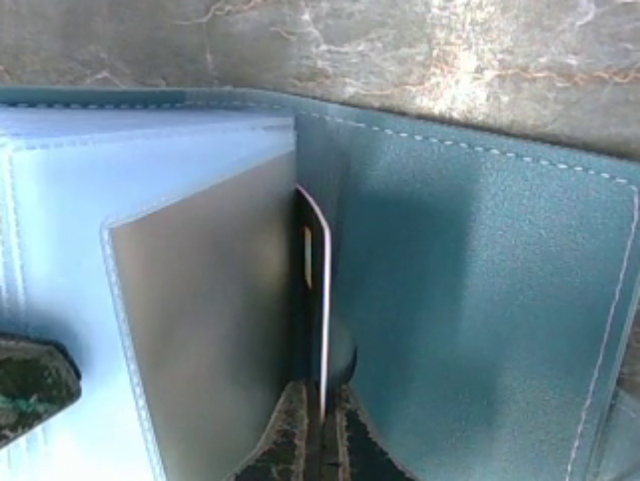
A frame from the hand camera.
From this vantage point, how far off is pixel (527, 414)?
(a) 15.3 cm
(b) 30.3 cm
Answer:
(a)
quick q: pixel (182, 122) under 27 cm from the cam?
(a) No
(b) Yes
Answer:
(b)
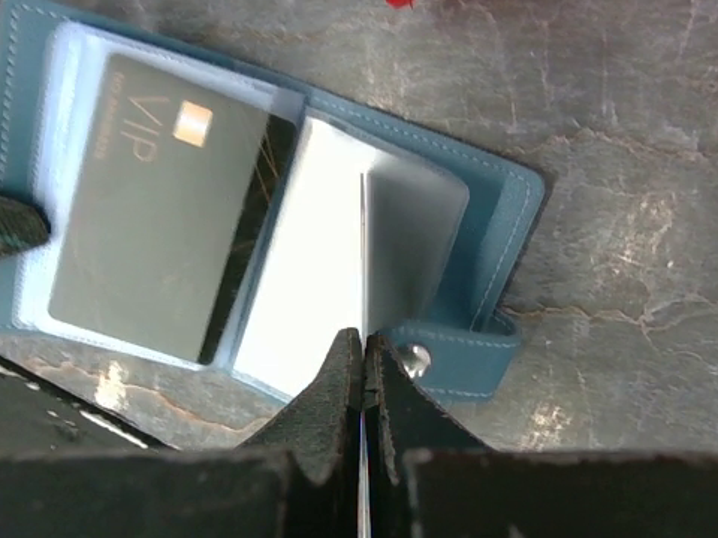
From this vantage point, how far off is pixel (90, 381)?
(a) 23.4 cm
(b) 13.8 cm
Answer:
(a)
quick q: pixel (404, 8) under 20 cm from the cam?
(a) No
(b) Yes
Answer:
(b)
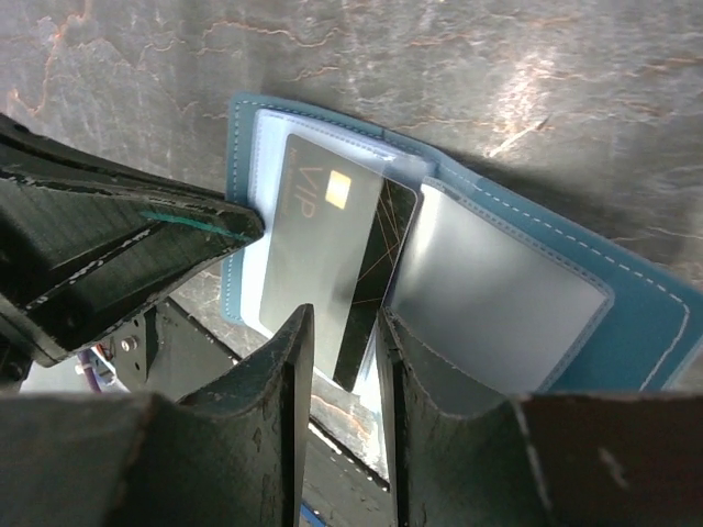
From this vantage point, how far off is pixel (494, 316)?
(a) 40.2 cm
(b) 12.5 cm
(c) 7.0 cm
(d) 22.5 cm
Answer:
(b)
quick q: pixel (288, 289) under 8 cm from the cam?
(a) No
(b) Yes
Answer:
(a)
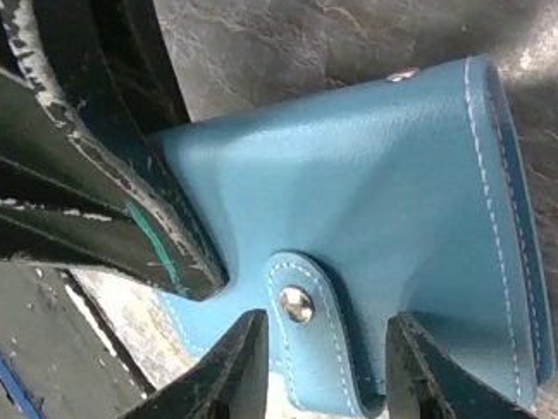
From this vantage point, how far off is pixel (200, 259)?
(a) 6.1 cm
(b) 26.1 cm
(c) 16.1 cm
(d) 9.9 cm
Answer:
(c)
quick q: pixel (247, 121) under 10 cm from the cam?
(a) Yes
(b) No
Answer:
(b)
